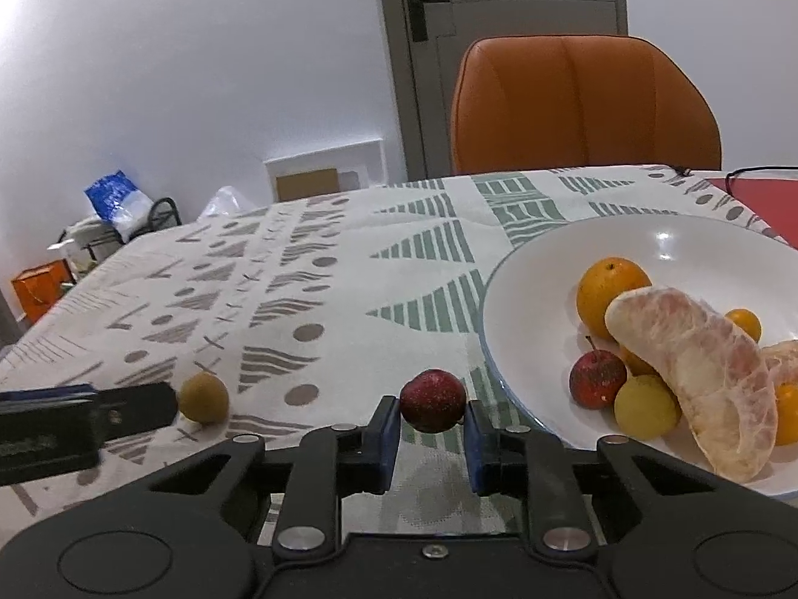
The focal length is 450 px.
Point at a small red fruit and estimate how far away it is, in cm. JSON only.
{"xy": [598, 374], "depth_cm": 17.8}
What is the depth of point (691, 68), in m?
1.068
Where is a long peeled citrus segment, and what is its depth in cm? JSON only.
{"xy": [710, 363], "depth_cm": 14.7}
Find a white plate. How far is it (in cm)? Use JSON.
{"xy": [531, 330], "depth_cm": 21.1}
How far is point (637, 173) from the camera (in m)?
0.441
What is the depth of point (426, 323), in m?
0.259
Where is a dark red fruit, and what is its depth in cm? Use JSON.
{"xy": [434, 398], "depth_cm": 14.0}
